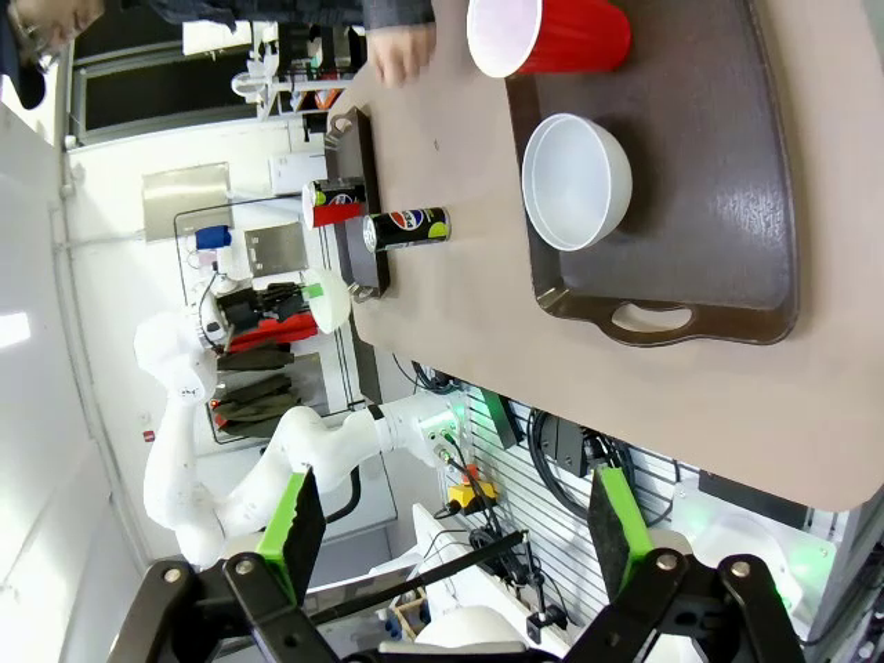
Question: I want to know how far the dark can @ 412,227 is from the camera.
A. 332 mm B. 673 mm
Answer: B

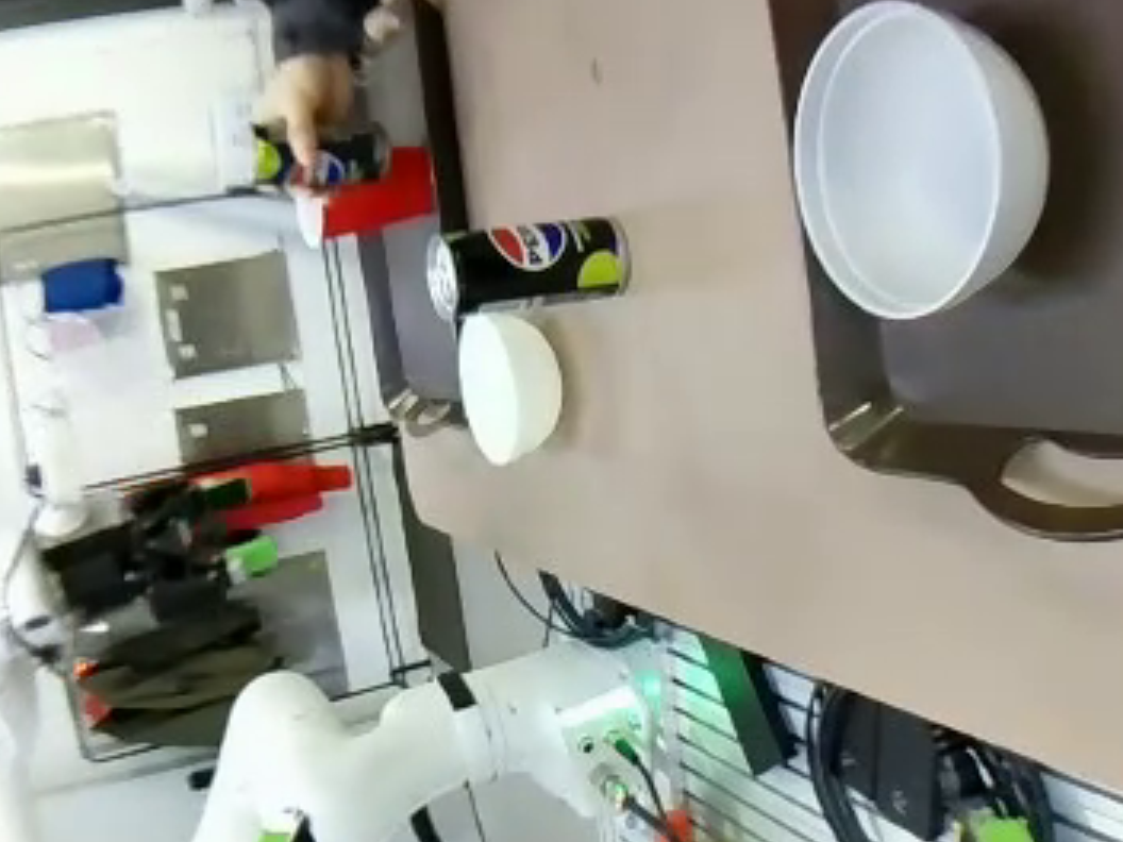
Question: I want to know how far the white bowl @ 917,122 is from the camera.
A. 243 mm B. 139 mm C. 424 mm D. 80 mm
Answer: C

